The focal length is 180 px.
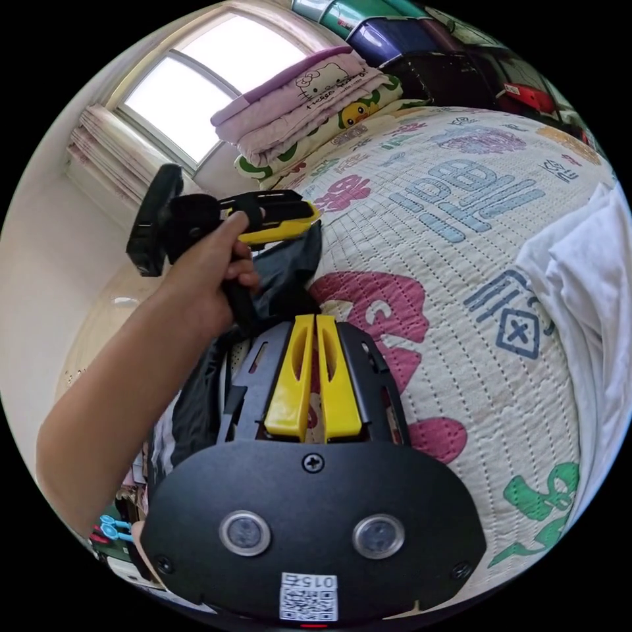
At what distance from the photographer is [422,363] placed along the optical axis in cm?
15.3

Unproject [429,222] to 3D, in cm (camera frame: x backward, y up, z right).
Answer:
(-21.3, 14.0, 16.3)

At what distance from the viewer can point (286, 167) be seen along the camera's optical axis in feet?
3.394

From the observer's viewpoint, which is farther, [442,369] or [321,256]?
[321,256]

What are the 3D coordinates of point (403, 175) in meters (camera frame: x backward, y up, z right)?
(-0.302, 0.315, 0.191)

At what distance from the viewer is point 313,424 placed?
18.2 cm

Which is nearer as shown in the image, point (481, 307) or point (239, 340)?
point (481, 307)

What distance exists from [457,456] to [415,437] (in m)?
0.041

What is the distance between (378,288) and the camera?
0.222 metres

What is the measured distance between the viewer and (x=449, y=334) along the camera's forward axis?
5.81 inches

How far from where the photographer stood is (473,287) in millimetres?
146

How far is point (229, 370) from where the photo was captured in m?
0.320

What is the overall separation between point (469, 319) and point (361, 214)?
0.276 metres

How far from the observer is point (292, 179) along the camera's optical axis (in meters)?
0.952

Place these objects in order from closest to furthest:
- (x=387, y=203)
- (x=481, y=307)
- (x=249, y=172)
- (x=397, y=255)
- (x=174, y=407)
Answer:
(x=481, y=307), (x=397, y=255), (x=387, y=203), (x=174, y=407), (x=249, y=172)

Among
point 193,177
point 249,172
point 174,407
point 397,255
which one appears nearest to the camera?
point 397,255

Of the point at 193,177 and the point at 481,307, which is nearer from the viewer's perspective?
the point at 481,307

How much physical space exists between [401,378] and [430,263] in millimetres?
138

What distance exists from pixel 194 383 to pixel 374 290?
41.7cm

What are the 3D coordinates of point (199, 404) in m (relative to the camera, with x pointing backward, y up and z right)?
(-0.309, -0.170, -0.236)

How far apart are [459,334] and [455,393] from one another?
0.179 feet

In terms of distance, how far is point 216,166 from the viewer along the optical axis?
148.5 centimetres

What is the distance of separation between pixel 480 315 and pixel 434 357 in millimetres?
62
